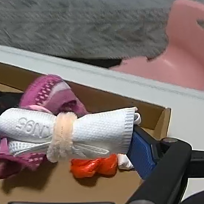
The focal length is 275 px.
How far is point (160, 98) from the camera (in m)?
0.422
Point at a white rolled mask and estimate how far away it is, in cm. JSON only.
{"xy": [92, 127], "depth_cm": 12.4}
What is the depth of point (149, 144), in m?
0.105
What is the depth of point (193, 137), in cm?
34.7
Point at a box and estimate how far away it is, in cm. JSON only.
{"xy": [164, 119], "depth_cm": 31.5}
